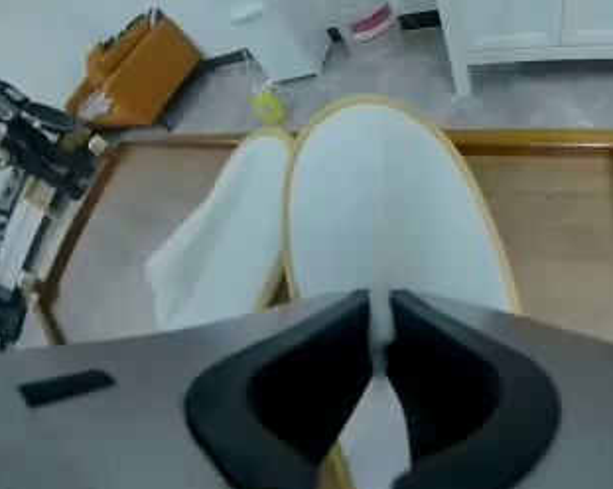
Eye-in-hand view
1. Which lies at a shorter distance from the camera: the table seen at <602, 225> or the point at <466, 101>? Reply in plain English.
When the table seen at <602, 225> and the point at <466, 101> are compared by distance to the camera, the closer is the table seen at <602, 225>.
2. Give an estimate of the distance between the point at <349, 30> and the table seen at <602, 225>. Report lengths in centimeters. Reply in plain English.
The direct distance between the point at <349, 30> and the table seen at <602, 225> works out to 126.7 centimeters.
3. What is the distance between the camera and the point at <365, 85>? Report lengths in centimeters. Reply in plain English.
The camera sees the point at <365, 85> at a depth of 113.8 centimeters.
4. In this photo, does the point at <200, 36> lie less than 70 centimeters from the point the shot was taken from? Reply YES or NO.
NO.
5. Which is the more distant of the point at <418, 99> and the point at <166, 180>? Reply in plain English.
Between the point at <418, 99> and the point at <166, 180>, the one lying at greater depth is the point at <418, 99>.
6. Report the depth value at the point at <349, 30>. Report lengths in centimeters. Reply in plain English.
From where the picture was taken, the point at <349, 30> is about 101.2 centimeters away.
7. What's the distance to the point at <373, 14> from the camera position? Report lengths in centimeters. Reply in plain English.
Judging by eye, the point at <373, 14> is 91.8 centimeters from the camera.
8. Compute the norm of the vector from the point at <365, 85> to the point at <373, 14>. Report lengths in centimeters. Reply in plain English.
The real-world distance between the point at <365, 85> and the point at <373, 14> is approximately 31.3 centimeters.
